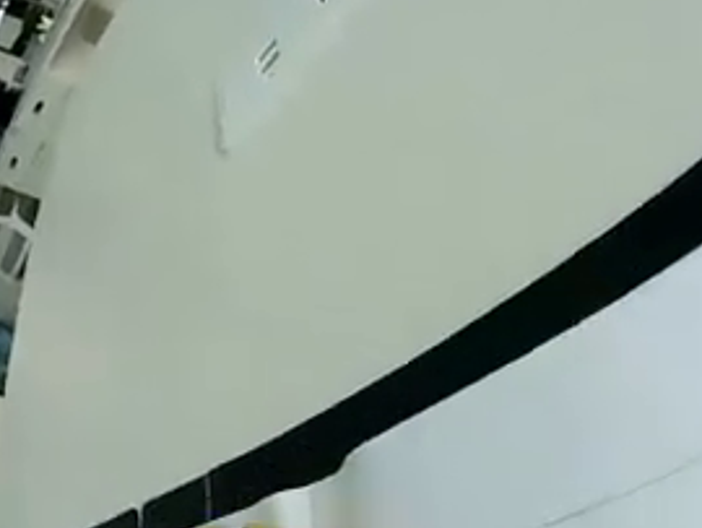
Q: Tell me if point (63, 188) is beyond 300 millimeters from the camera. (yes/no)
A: Yes.
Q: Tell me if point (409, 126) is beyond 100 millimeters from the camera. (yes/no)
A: Yes.
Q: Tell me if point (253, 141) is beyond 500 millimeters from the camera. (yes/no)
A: No.
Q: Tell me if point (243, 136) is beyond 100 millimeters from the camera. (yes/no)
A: Yes.
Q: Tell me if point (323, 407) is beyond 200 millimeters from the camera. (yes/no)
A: No.
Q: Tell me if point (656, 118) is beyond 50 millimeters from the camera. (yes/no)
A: Yes.
